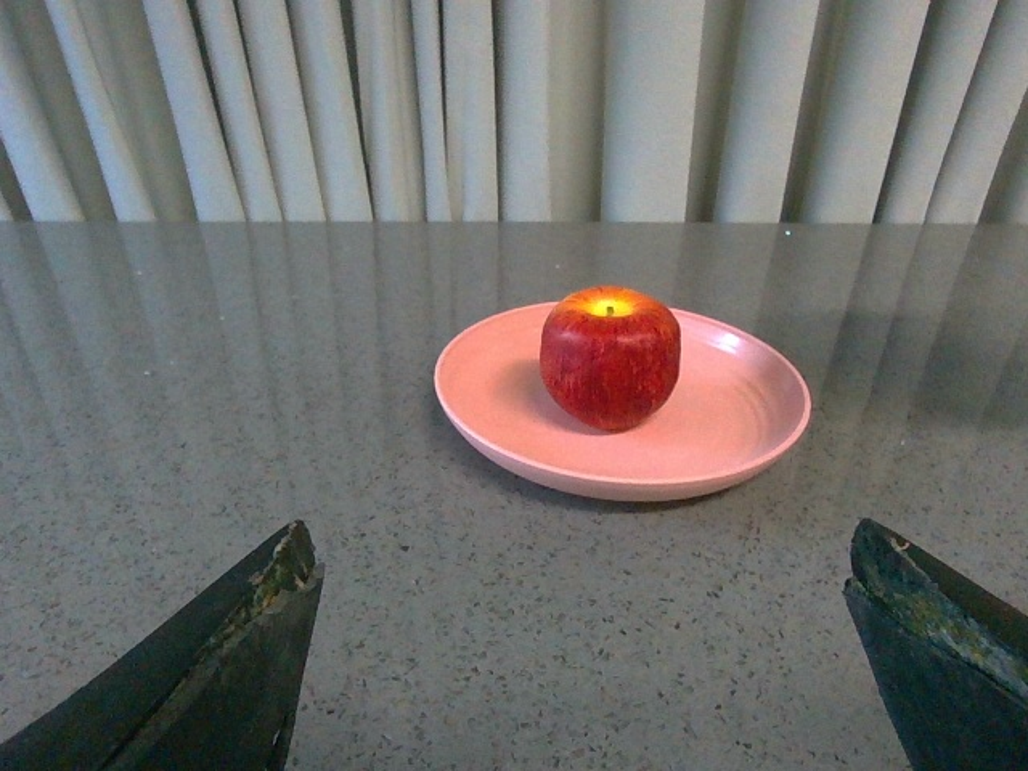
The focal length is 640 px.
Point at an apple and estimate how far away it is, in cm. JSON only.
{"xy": [609, 358], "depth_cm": 29.8}
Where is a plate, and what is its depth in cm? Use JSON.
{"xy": [731, 436], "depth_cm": 33.0}
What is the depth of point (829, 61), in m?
0.65
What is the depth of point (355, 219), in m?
0.71
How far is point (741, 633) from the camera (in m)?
0.23
